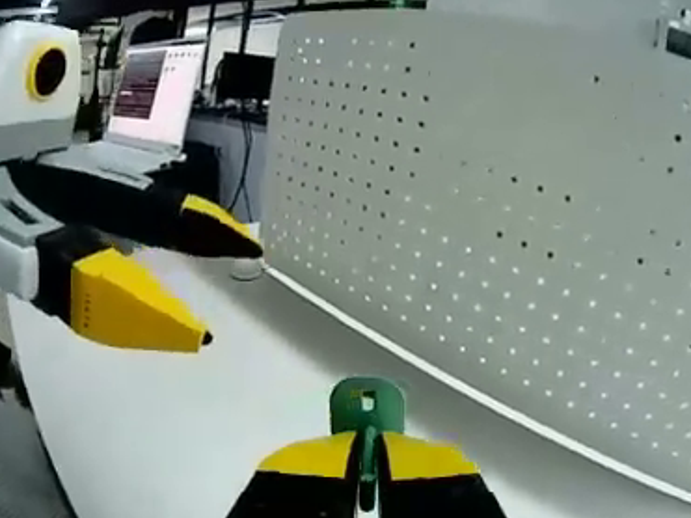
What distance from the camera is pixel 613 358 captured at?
0.923 feet

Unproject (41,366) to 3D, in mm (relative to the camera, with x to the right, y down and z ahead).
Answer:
(-331, 118, 322)

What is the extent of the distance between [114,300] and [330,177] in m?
0.384

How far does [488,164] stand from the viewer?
0.325m

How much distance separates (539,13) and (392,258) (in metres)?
2.712

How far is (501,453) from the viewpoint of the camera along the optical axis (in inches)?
12.61

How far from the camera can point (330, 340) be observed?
46.0 centimetres

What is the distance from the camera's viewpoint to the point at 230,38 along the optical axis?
179.91 inches

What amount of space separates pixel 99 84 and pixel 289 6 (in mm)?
2445

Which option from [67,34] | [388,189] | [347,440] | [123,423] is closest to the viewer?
[347,440]

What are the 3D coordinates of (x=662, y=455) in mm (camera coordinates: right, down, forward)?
(304, 196, 253)

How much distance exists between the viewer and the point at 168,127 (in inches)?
27.72

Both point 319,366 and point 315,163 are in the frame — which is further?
point 315,163

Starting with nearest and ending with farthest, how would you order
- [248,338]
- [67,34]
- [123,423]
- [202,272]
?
[67,34]
[123,423]
[248,338]
[202,272]

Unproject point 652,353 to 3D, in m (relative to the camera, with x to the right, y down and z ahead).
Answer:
(0.261, 0.083, 0.254)

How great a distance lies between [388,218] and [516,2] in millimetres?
2682

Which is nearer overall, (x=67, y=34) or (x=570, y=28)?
(x=67, y=34)

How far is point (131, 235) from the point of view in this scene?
179mm

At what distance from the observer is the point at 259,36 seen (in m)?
4.466

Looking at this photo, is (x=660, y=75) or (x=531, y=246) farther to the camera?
(x=531, y=246)

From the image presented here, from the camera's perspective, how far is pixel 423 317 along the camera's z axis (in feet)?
1.363

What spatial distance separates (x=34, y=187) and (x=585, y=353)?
414 mm

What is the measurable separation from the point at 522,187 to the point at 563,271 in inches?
3.18
